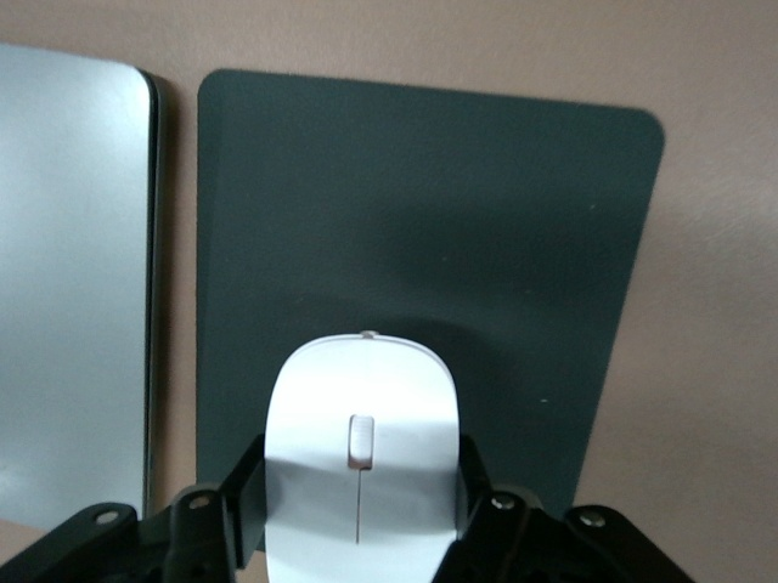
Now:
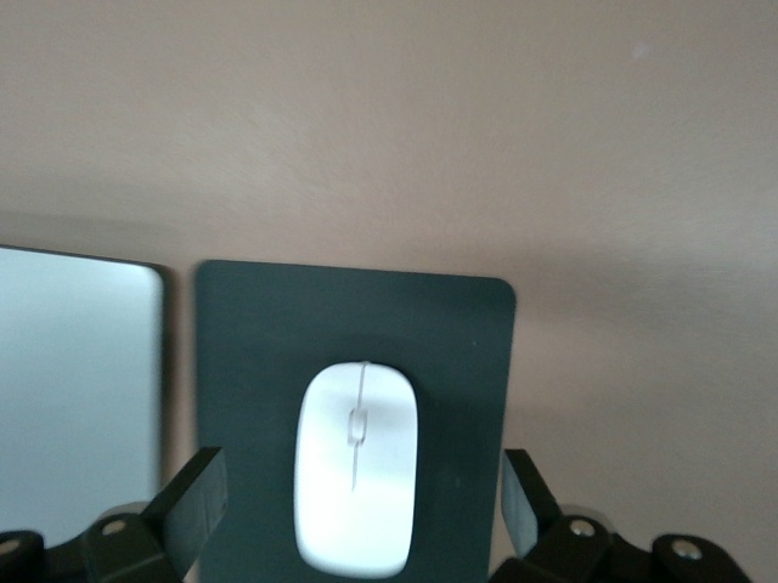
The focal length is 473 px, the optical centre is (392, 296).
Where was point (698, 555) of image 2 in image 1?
on the gripper
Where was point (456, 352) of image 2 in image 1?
[564, 218]
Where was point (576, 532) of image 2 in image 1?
on the gripper
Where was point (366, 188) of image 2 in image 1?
out of view
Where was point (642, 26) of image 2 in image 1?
out of view
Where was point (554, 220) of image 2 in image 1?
[742, 19]
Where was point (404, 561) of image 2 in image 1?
hidden
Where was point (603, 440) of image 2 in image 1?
[755, 354]
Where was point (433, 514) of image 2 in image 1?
[506, 434]
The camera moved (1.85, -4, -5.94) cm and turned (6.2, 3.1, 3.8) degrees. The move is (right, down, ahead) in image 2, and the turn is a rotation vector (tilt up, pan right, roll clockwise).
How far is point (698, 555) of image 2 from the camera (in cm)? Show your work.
In image 1: it moves with the camera, so can't triangulate
Estimated depth ~ 9.3 cm
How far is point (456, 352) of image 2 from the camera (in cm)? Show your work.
In image 1: (564, 218)
Lens distortion: small
With the camera's turn undone = (564, 218) rotated by (-6.2, -3.1, -3.8) degrees = (530, 261)
Parallax in y = 261 - 352 = -91 px
Pixels from centre = 261 - 296 = -35 px
Depth = (focal length * move down - pixels from centre * move ahead) / parallax = (473 * (-4) - (-35) * (-5.94)) / (-91) = (-1892 - 207.9) / (-91) = -2099.9 / (-91) = 23.1 cm
